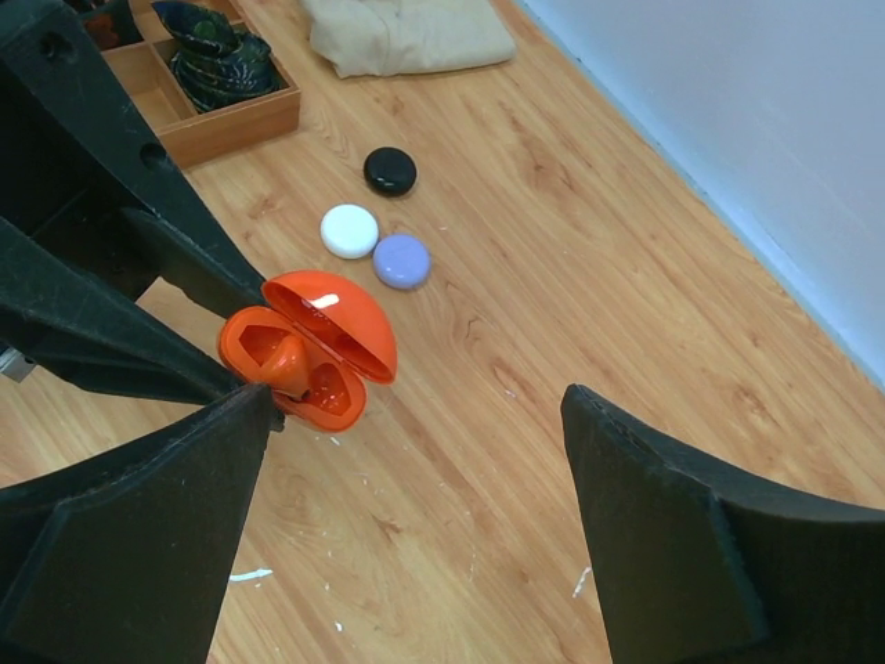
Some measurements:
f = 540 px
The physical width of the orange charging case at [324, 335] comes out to 4 centimetres.
